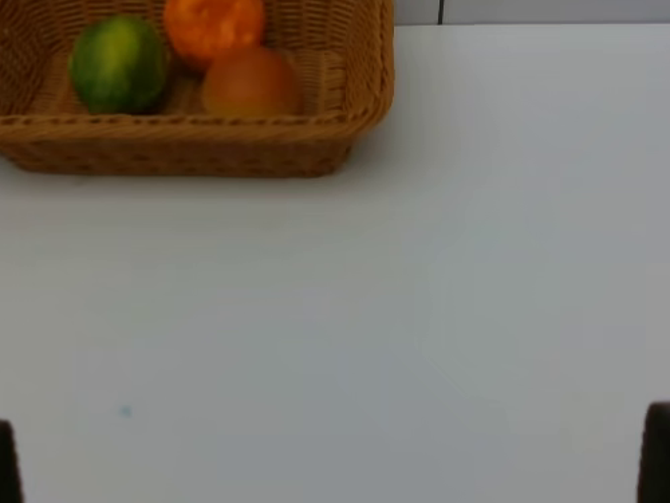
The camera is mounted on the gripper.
Input: Is point 572,149 in front of point 520,431, as seen from the camera? Return a boolean.
Output: false
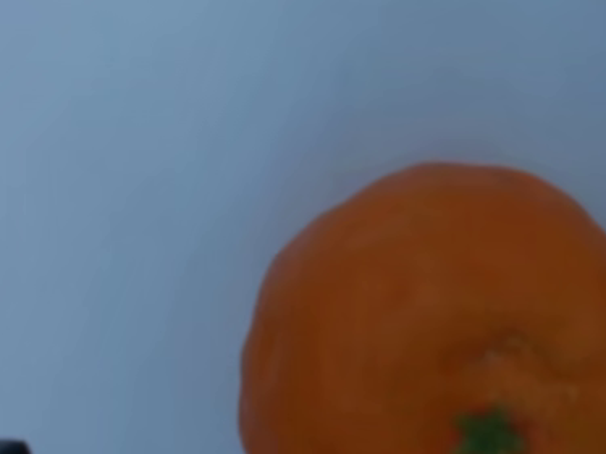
Input: Is point 183,375 in front of point 254,356, as seen from the camera? Return a boolean.
Output: false
